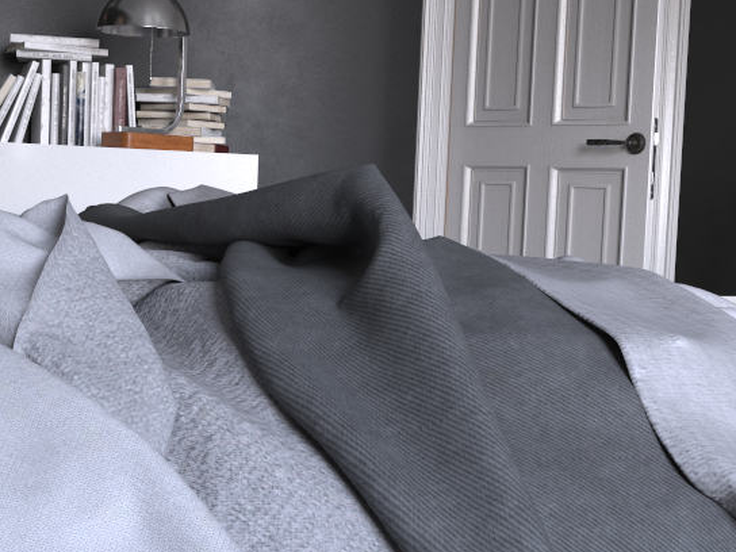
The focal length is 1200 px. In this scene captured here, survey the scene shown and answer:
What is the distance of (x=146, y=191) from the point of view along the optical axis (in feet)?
8.39

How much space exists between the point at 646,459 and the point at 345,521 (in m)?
0.26

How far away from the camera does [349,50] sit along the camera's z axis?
5.00 m

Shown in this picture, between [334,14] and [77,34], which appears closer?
[77,34]

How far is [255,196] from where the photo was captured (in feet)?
4.13

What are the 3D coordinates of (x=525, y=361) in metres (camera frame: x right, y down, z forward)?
(0.13, 0.07, 1.01)

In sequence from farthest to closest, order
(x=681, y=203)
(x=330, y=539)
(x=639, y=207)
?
(x=681, y=203) → (x=639, y=207) → (x=330, y=539)

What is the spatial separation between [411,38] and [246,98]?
2.59 feet

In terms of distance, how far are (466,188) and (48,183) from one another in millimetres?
1932

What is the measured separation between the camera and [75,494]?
0.78 m

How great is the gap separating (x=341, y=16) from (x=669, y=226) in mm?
1899

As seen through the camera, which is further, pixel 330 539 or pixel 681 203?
pixel 681 203

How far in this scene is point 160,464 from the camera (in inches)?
31.6

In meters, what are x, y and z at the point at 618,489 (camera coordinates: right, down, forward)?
(0.19, 0.16, 0.92)

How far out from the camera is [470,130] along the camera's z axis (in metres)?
5.12

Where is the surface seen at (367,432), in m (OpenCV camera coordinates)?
(0.00, 0.11, 0.89)

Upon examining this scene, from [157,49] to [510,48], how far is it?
4.74 ft

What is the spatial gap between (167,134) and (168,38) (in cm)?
74

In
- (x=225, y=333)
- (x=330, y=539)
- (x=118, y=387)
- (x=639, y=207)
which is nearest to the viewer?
(x=330, y=539)

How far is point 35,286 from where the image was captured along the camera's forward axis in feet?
3.04

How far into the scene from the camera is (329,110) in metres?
4.98

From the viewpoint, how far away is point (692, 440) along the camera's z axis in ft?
3.14

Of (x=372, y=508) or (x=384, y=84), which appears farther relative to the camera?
(x=384, y=84)
